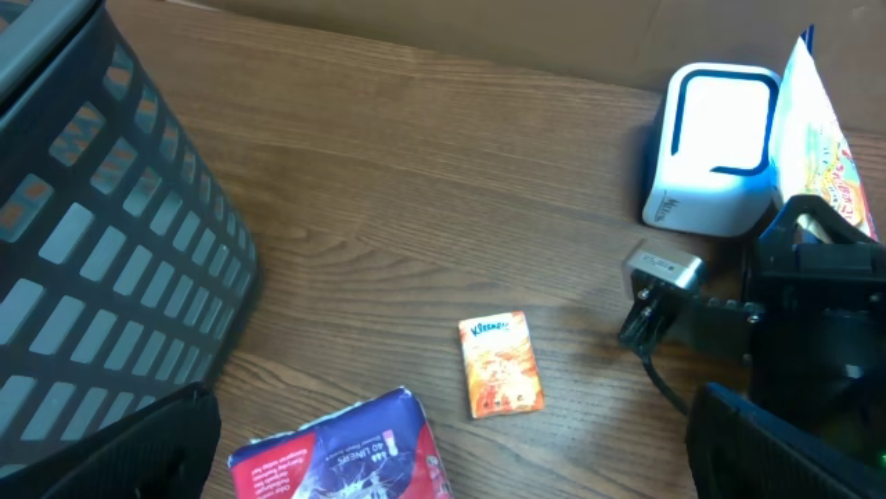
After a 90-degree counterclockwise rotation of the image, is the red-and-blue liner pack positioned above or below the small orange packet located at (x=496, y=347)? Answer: Below.
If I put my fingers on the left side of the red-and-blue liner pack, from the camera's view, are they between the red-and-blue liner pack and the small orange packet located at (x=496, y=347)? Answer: No.
